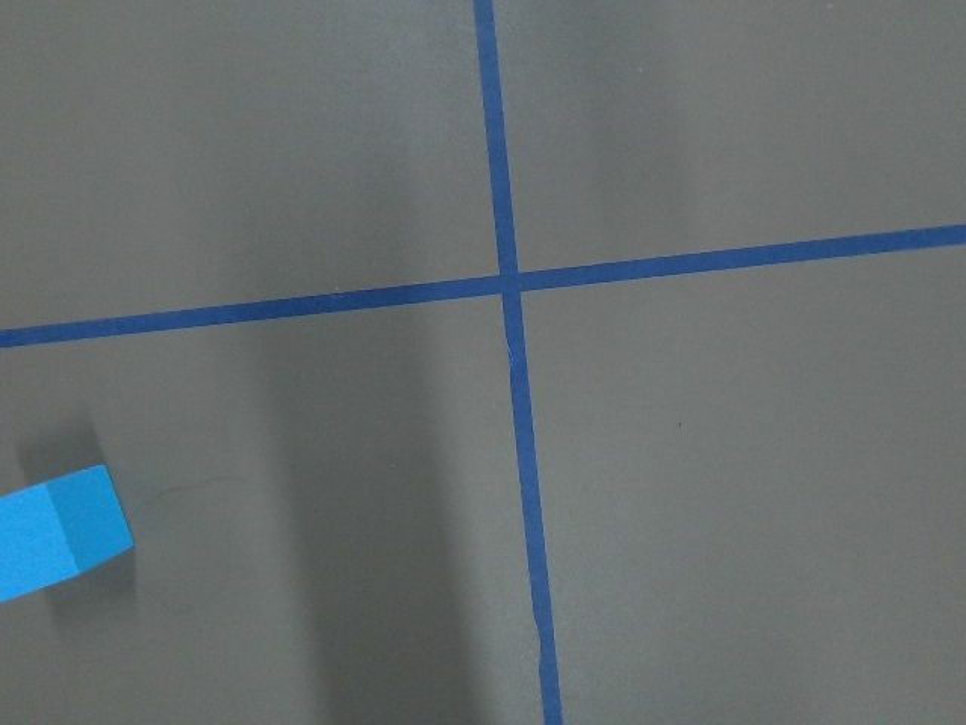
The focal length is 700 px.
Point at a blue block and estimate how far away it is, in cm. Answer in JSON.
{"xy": [62, 524], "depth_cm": 33.9}
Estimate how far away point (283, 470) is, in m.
0.382
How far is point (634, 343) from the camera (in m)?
0.366
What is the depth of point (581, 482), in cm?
37.1
